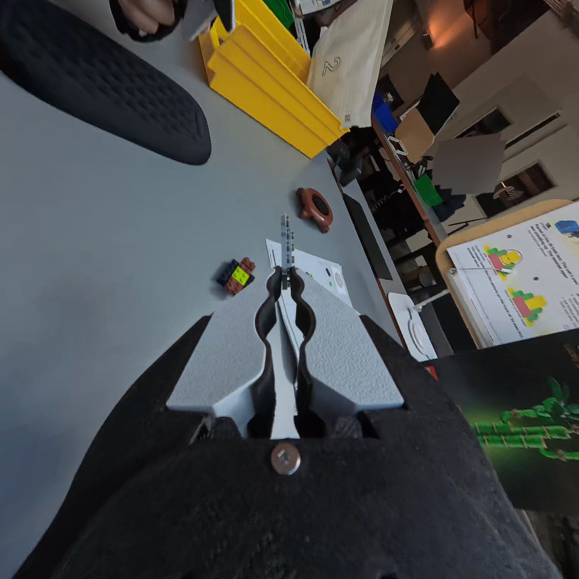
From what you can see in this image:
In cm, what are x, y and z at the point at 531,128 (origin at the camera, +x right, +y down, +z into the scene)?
(347.2, -230.7, 348.9)

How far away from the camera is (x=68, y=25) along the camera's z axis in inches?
8.98

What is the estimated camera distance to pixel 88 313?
16.4 cm

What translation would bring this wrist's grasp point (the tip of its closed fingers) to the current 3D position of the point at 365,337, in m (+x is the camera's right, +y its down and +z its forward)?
(0.028, 0.030, -0.068)

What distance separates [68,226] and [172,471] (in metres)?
0.20

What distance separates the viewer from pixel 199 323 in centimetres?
9.2

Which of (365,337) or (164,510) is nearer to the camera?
(164,510)

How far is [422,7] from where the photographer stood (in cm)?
488.9

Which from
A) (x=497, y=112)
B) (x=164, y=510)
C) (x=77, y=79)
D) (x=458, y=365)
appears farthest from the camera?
(x=497, y=112)

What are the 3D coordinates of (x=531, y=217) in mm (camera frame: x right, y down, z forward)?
(437, -130, 439)

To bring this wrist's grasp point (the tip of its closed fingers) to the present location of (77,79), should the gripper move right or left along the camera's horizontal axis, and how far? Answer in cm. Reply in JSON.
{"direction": "left", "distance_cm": 18.2}

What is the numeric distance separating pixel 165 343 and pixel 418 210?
1.88 meters

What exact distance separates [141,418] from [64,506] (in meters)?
0.02

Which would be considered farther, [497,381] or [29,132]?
[497,381]

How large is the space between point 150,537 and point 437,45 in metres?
7.61

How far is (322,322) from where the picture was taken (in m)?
0.09

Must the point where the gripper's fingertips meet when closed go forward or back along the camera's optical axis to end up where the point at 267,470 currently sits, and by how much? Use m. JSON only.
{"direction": "back", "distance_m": 0.104}

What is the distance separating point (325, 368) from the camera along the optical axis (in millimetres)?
74

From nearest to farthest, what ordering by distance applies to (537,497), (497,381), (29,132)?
1. (29,132)
2. (537,497)
3. (497,381)

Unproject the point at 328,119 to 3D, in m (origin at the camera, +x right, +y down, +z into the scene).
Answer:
(0.078, -0.340, 0.485)

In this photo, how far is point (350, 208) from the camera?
0.64 metres

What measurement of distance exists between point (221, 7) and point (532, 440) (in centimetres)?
55.3

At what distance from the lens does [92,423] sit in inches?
5.66

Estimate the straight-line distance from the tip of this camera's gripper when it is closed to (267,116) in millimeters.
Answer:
440

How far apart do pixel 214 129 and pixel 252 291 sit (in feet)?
1.17

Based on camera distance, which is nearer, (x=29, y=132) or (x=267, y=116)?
(x=29, y=132)

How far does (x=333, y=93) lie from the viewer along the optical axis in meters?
0.50
